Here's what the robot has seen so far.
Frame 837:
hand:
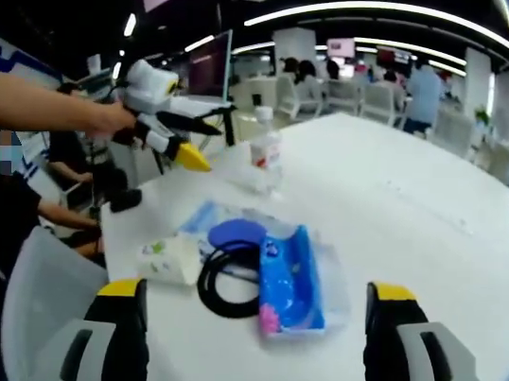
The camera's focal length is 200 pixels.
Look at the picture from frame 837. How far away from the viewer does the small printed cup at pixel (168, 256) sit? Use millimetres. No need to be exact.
231
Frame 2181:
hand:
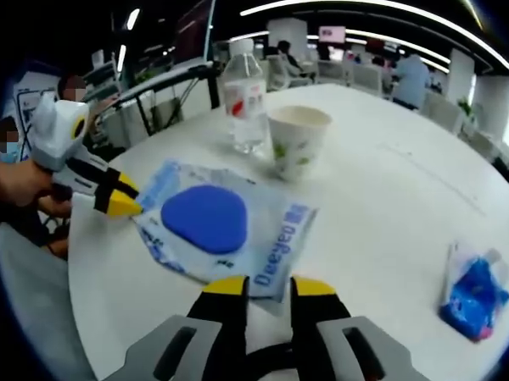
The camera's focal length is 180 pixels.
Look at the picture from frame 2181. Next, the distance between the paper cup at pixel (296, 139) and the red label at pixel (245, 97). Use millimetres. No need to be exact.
100
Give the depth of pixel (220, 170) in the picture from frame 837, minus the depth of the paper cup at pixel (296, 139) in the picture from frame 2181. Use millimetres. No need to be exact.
357
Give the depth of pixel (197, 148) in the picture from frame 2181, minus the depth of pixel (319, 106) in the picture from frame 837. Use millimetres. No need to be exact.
-1999
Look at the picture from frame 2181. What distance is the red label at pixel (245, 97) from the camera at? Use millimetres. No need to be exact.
217
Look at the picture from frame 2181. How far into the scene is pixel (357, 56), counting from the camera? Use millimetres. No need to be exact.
2042
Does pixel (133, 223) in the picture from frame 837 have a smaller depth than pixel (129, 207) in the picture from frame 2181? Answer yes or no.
no
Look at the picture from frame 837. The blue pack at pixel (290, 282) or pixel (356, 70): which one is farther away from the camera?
pixel (356, 70)
